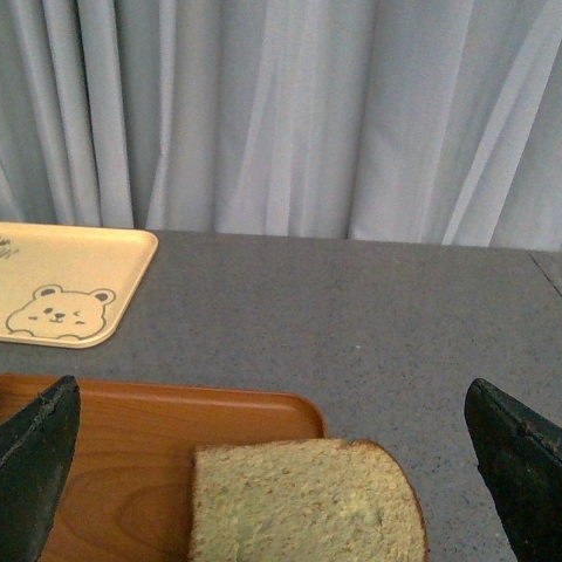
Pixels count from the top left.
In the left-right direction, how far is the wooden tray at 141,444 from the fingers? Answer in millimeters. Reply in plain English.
The TCP must translate sideways to align with the wooden tray at 141,444, by 82 mm left.

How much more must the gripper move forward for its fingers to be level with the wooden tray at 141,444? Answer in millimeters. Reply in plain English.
Moving straight along its axis, the tool tip reaches the level of the wooden tray at 141,444 after 176 mm.

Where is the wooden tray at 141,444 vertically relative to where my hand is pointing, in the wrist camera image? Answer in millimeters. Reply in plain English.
The TCP, moving up or down in the tool frame to center on the wooden tray at 141,444, needs to go 219 mm down.

